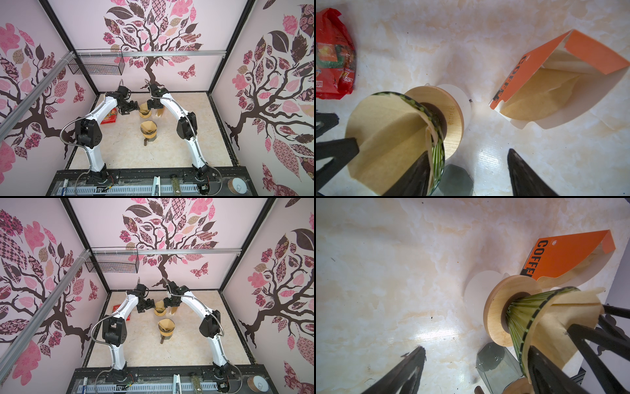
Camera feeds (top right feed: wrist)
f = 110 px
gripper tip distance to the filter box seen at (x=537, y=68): 10.0 centimetres.
